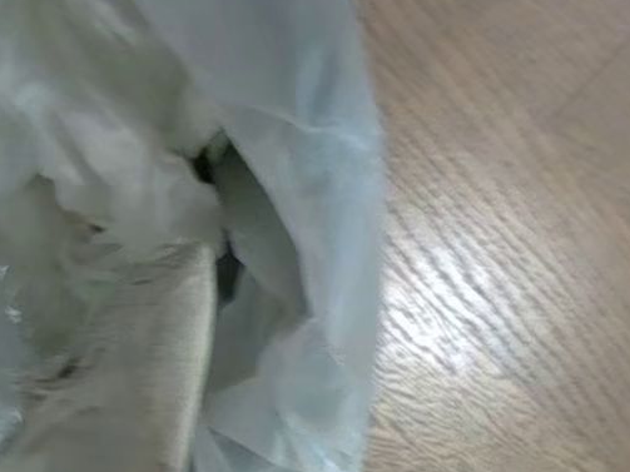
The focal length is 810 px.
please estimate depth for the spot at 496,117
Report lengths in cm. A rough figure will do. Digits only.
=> 47
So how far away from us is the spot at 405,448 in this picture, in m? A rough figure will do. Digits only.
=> 0.54
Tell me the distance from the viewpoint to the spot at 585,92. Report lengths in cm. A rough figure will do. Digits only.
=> 48
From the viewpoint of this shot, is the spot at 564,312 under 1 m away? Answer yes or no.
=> yes
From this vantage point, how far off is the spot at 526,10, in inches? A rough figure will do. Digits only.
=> 18
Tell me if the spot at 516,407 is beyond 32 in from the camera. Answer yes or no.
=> no
